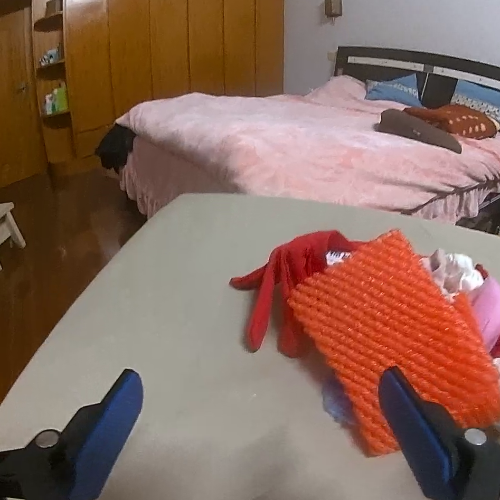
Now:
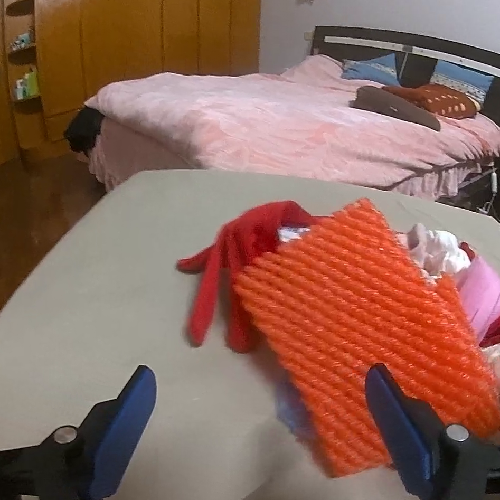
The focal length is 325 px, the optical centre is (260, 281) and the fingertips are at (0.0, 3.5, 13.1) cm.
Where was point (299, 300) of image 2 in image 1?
[343, 312]
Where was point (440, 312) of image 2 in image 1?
[455, 321]
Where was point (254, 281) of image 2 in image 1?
[305, 296]
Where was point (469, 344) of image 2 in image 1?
[478, 346]
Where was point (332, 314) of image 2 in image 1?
[370, 324]
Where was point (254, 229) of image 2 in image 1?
[304, 254]
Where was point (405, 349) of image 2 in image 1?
[428, 350]
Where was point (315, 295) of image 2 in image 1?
[357, 308]
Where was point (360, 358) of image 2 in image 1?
[392, 358]
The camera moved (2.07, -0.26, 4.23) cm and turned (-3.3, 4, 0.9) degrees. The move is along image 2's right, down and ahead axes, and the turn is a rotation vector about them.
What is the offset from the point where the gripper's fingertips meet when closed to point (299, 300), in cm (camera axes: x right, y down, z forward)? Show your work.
Match in image 1: (343, 312)
Lens distortion: too large to triangulate
Depth by eye ≈ 18.6 cm
Right of the camera = (x - centre x) × depth / focal length = (299 - 260) × 18.6 / 325 = 2.2 cm
Down from the camera = (y - centre y) × depth / focal length = (300 - 281) × 18.6 / 325 = 1.1 cm
From the fingertips = (right, down, depth) - fingertips = (2.2, 1.1, 18.6) - (0.0, 3.5, 13.1) = (2.2, -2.4, 5.5) cm
Would the fingertips close on that exact spot? no
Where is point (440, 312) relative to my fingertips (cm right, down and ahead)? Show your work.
Match in image 1: (455, 321)
Lens distortion: too large to triangulate
Depth by eye ≈ 15.0 cm
Right of the camera ≈ 9.4 cm
Down from the camera ≈ 1.6 cm
From the fingertips = (right, down, depth) - fingertips = (9.4, 1.6, 15.0) - (0.0, 3.5, 13.1) = (9.4, -1.9, 1.9) cm
Would the fingertips close on that exact spot? no
